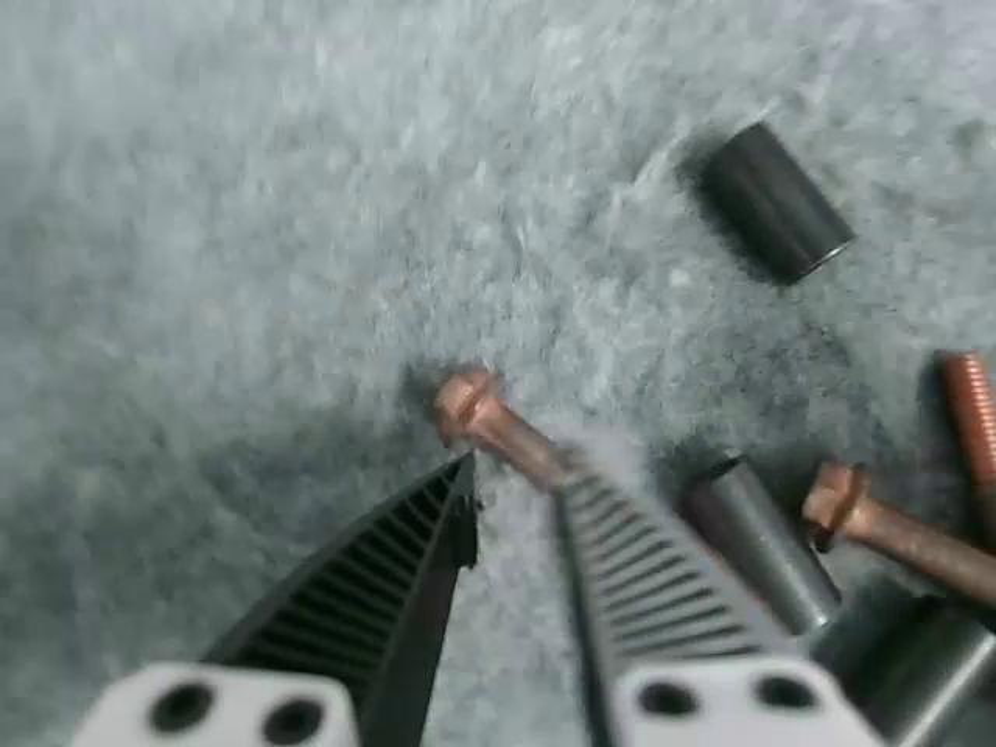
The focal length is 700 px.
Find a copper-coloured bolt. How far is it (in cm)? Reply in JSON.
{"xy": [472, 413], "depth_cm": 14.4}
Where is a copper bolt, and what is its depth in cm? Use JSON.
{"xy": [970, 392], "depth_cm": 14.9}
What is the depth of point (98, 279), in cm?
16.5
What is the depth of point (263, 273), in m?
0.16
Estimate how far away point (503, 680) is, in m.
0.15
